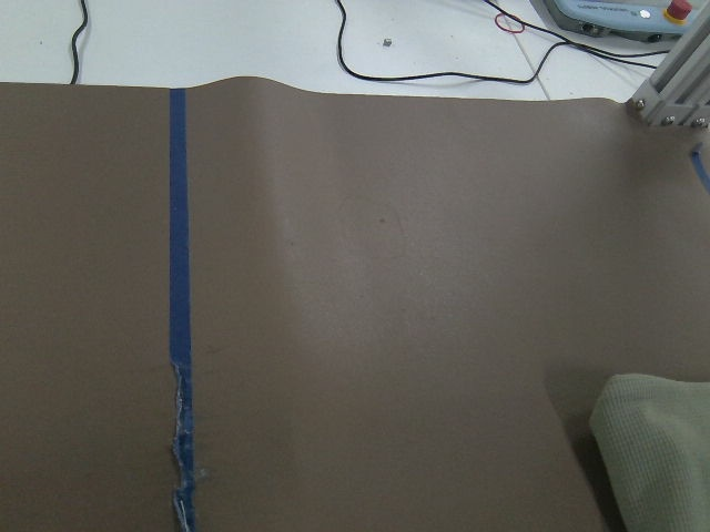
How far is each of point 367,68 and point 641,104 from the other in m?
0.28

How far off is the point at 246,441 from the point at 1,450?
0.10 meters

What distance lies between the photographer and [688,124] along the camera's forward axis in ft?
1.42

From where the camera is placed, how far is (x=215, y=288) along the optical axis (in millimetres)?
275

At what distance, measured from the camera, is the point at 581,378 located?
11.35 inches

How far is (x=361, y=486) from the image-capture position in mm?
236

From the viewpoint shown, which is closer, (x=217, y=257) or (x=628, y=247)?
(x=217, y=257)

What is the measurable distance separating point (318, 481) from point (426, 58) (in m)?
0.52

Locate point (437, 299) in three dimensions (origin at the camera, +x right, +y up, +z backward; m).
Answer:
(0.047, -0.018, -0.298)

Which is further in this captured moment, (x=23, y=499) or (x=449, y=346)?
(x=449, y=346)

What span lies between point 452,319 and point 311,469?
0.372ft

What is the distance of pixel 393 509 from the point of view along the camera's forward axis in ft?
0.76

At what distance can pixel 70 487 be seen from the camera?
213 millimetres

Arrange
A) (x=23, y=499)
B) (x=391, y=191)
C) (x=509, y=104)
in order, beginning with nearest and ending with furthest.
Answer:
(x=23, y=499) < (x=391, y=191) < (x=509, y=104)

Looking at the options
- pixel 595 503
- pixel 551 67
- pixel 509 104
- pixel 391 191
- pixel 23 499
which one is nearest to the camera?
pixel 23 499

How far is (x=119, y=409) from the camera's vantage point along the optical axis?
234mm

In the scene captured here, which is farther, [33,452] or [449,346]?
[449,346]

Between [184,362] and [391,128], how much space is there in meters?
0.22

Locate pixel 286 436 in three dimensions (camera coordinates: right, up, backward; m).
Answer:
(-0.032, -0.078, -0.241)

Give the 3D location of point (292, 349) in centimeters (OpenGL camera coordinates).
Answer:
(-3.2, -4.1, -26.5)

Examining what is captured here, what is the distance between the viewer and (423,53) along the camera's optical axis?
60.9 centimetres

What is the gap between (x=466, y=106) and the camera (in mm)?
399
